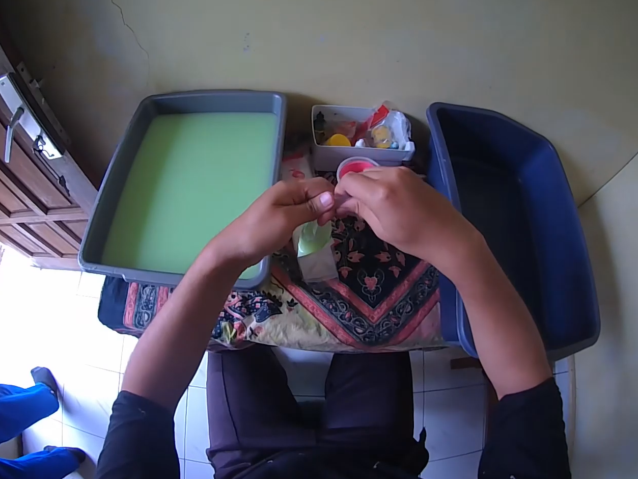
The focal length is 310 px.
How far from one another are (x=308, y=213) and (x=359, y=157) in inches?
11.42

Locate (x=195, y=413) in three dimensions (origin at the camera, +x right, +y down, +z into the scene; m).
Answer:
(-0.437, 0.632, 0.939)

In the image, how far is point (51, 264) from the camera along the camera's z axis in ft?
3.37

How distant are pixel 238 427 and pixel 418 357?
862 millimetres

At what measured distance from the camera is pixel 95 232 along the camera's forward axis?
405 mm

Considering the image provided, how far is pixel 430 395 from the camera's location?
1096 mm

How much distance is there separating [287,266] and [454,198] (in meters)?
0.30

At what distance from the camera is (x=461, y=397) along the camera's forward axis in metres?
1.15

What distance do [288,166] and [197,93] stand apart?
0.24 metres

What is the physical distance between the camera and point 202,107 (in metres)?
0.55

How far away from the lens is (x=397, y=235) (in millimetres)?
263

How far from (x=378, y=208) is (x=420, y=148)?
47.1 cm

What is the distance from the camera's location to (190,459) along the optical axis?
851 mm

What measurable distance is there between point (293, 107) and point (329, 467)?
2.134ft

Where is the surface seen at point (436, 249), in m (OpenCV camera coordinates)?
(0.103, 0.008, 0.260)

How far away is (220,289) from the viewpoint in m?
0.31

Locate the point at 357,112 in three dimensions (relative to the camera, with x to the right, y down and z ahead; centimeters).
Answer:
(8.5, -26.8, 62.1)

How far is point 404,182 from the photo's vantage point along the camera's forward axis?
0.25 meters
